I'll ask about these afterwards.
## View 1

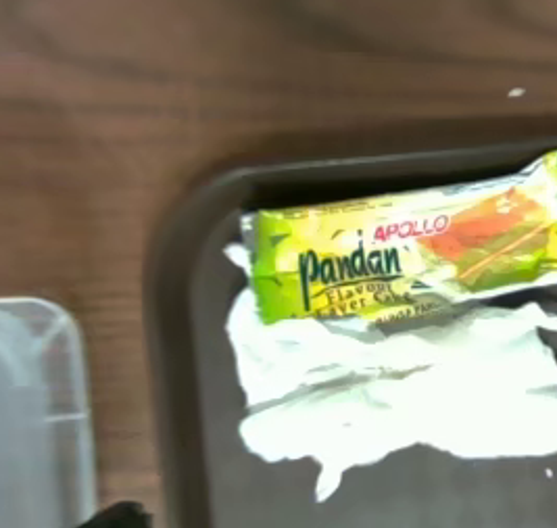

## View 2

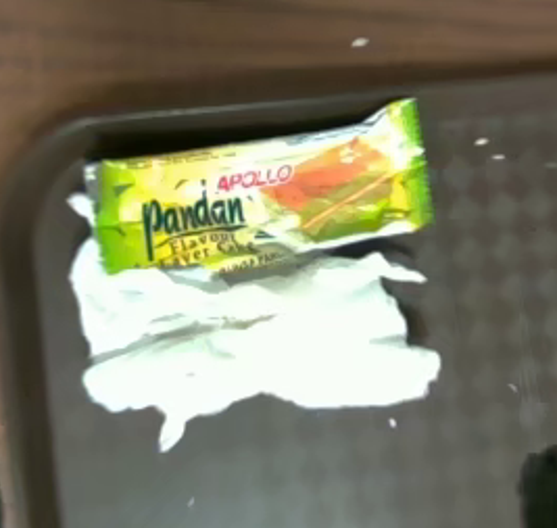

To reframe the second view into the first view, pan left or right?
left
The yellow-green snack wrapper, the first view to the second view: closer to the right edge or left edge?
left edge
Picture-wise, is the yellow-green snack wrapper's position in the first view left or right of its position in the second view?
right
